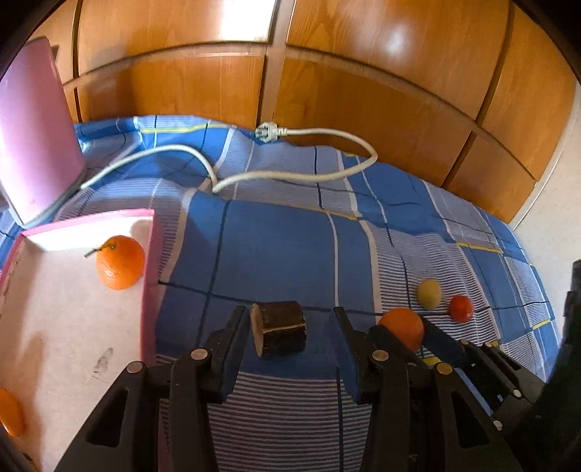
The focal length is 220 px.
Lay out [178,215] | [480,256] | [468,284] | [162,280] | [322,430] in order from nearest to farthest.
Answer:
[322,430], [162,280], [178,215], [468,284], [480,256]

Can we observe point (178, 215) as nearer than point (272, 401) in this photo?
No

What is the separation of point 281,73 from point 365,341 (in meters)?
0.338

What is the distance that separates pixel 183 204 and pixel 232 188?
63 millimetres

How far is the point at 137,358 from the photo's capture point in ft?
0.345

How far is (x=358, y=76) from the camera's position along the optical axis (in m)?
0.240

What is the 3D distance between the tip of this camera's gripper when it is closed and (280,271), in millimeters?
46

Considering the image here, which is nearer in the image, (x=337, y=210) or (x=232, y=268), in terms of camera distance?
(x=232, y=268)

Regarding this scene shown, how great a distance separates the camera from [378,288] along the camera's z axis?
181mm

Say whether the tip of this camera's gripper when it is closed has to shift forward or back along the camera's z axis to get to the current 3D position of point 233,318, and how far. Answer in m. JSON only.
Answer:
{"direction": "back", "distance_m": 0.029}

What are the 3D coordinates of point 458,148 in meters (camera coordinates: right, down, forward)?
(0.334, -0.206, 0.306)

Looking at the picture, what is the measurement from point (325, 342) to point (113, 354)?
5.81 inches

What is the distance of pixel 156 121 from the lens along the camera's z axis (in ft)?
0.852

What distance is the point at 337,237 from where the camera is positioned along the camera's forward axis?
0.198 m

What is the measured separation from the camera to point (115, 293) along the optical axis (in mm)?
127

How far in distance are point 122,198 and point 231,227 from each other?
12.4 cm

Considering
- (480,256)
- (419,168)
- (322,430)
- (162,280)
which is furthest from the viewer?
(419,168)

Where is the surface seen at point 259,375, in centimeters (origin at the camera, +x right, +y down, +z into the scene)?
(-1.8, 7.6, 12.3)

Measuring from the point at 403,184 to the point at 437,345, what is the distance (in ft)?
0.842

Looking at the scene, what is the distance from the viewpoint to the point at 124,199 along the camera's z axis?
6.81 inches

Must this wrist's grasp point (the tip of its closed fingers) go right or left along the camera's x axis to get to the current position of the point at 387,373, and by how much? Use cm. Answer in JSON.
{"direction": "right", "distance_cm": 3.5}

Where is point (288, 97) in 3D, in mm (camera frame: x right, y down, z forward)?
(0, -231, 273)

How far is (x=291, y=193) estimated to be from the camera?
23.8 cm

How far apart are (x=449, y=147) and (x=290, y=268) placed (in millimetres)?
398

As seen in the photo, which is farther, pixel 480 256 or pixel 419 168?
pixel 419 168

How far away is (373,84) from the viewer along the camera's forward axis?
9.73 inches

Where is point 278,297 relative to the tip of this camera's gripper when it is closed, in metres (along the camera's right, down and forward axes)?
(-0.007, -0.002, 0.029)
